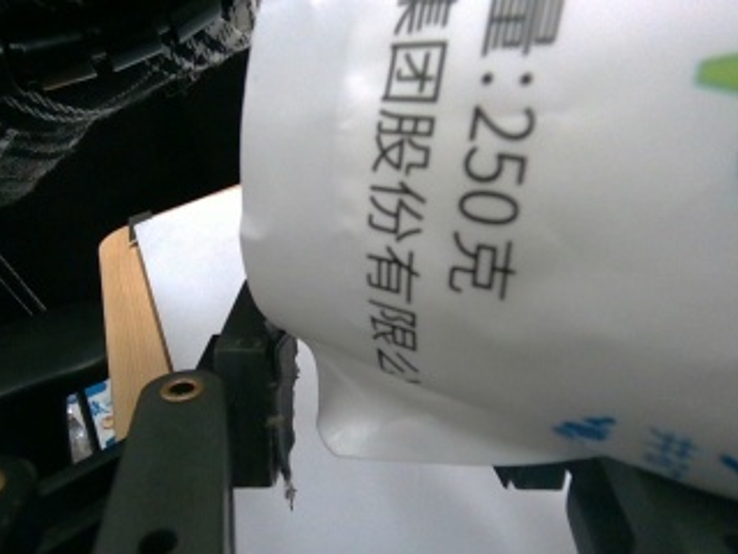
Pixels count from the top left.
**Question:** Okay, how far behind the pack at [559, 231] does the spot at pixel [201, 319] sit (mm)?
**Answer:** About 236 mm.

